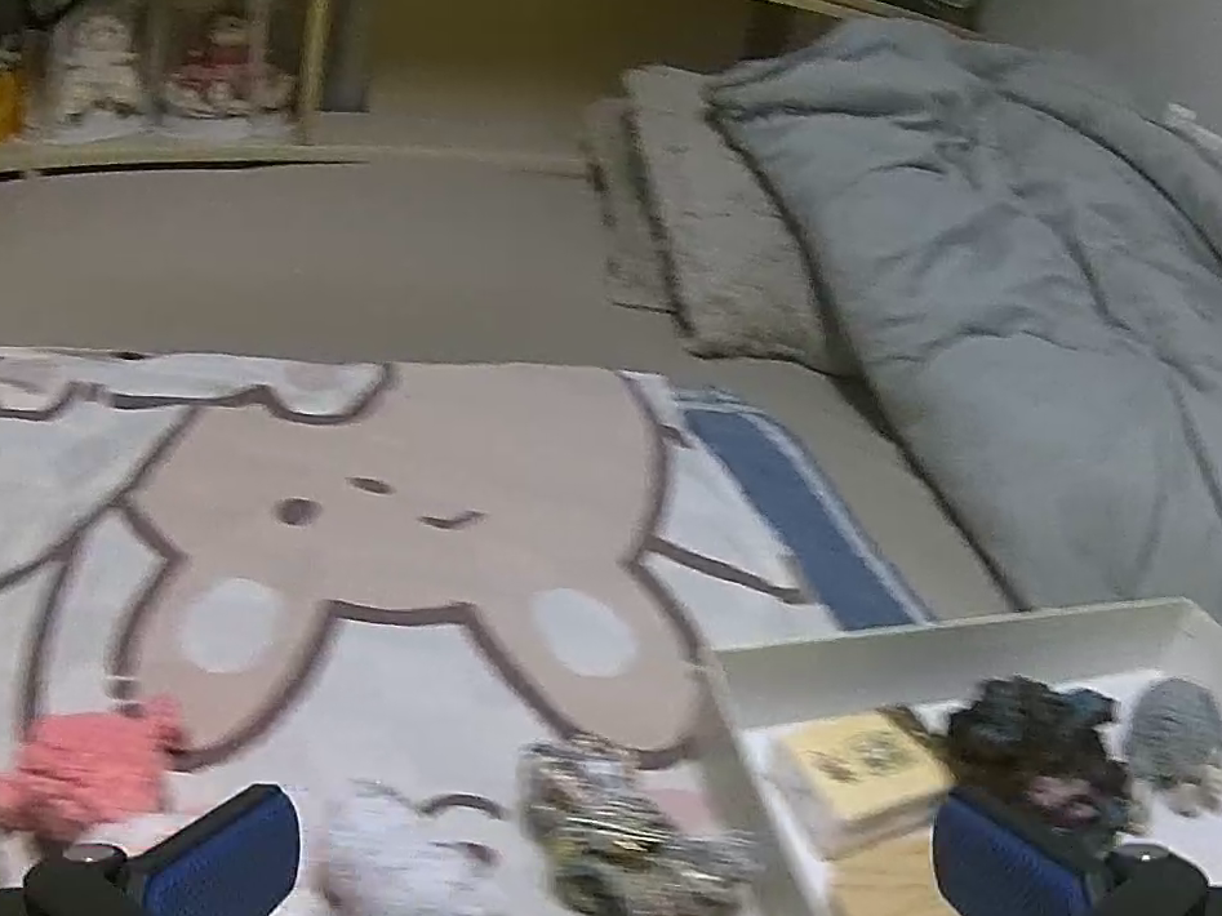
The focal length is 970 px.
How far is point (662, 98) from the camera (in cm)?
93.1
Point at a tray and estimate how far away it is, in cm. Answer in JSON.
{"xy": [954, 649], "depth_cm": 44.8}
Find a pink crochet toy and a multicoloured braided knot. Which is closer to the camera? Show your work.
Pink crochet toy: at (89, 765), depth ≈ 29.1 cm
Multicoloured braided knot: at (631, 849), depth ≈ 33.6 cm
Depths: 29.1 < 33.6
Answer: pink crochet toy
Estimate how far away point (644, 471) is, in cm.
57.8
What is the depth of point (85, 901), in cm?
8.2
